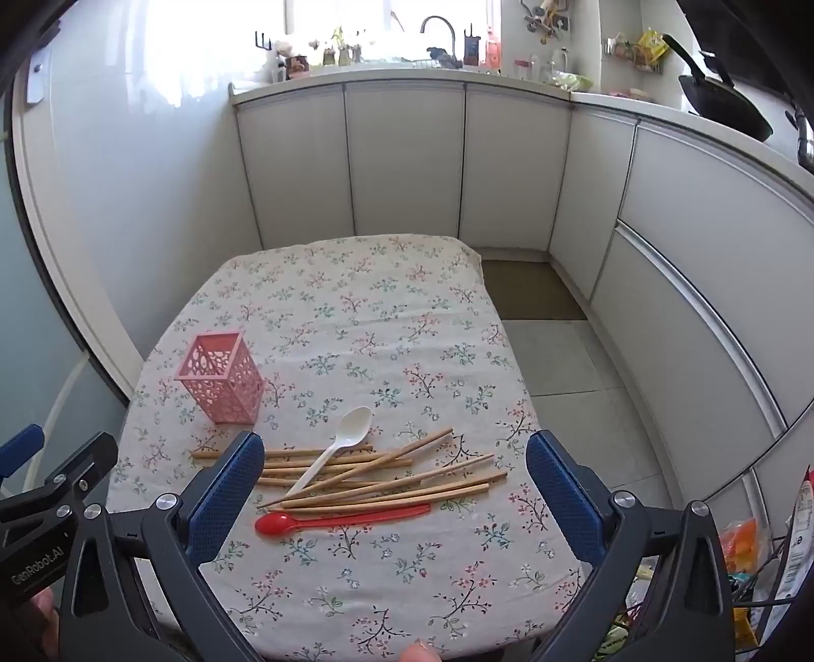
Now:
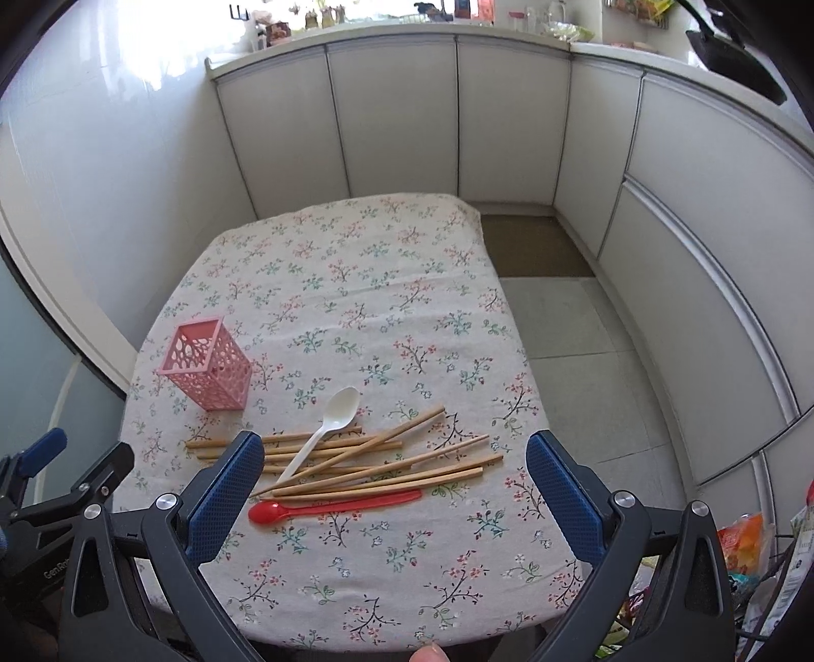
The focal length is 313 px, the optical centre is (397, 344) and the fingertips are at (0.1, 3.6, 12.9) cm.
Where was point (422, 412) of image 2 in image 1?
[431, 433]
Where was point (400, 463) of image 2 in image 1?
[409, 479]
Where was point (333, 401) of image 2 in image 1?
[345, 420]
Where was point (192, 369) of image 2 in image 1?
[210, 377]
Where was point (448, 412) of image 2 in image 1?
[455, 433]
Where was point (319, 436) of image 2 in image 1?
[330, 452]
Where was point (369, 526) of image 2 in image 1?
[379, 538]
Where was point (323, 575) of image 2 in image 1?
[332, 586]
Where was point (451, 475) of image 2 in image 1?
[458, 490]
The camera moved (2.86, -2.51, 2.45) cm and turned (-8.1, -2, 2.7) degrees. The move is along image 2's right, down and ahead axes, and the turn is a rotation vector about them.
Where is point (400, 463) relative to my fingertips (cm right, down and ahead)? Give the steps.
Same point in image 1: (409, 479)
Lens distortion: too large to triangulate
Depth ≈ 30.8 cm
Right of the camera ≈ 0.3 cm
Down from the camera ≈ 12.3 cm
From the fingertips = (right, down, depth) − fingertips = (0.3, 12.3, 30.8) − (0.1, 3.6, 12.9) = (0.2, 8.7, 17.9) cm
Between the fingers? no
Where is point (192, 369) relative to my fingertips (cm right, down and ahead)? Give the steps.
Same point in image 1: (210, 377)
Lens distortion: too large to triangulate
Depth ≈ 28.0 cm
Right of the camera ≈ -21.8 cm
Down from the camera ≈ 2.7 cm
From the fingertips = (right, down, depth) − fingertips = (-21.8, 2.7, 28.0) − (0.1, 3.6, 12.9) = (-21.9, -0.9, 15.1) cm
Between the fingers? no
